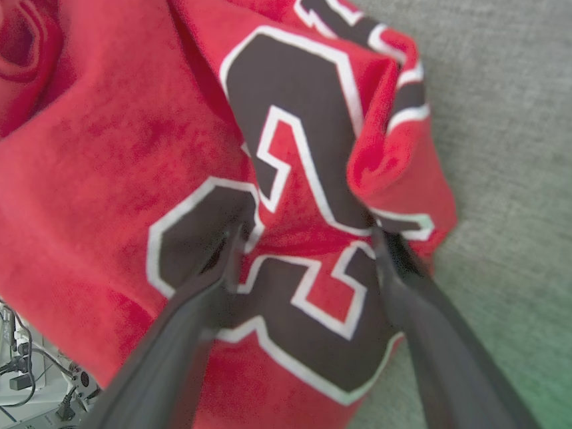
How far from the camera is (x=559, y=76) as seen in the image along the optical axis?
0.058 meters

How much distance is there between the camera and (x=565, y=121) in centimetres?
6.0

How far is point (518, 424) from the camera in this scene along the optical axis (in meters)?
0.049

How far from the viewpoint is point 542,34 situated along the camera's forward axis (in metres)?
0.058

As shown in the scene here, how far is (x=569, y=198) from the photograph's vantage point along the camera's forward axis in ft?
0.202

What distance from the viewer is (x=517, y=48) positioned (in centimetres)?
6.2

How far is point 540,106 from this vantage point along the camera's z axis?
0.205 feet

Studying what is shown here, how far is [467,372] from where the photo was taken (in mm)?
58

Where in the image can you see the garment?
(114, 142)
